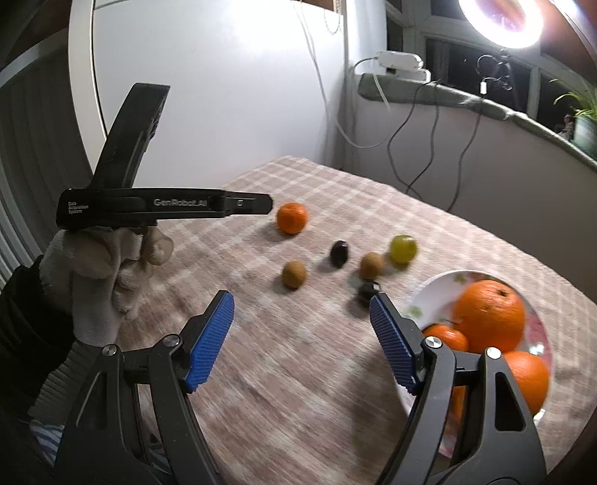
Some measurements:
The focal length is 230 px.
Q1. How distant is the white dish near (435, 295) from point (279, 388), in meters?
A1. 0.151 meters

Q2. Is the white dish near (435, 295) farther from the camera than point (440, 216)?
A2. No

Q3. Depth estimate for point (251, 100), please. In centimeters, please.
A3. 39.6 centimeters

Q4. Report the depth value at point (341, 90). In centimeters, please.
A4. 57.4 centimeters

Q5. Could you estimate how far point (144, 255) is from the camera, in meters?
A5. 0.150 meters

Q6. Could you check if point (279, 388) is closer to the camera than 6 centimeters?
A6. No

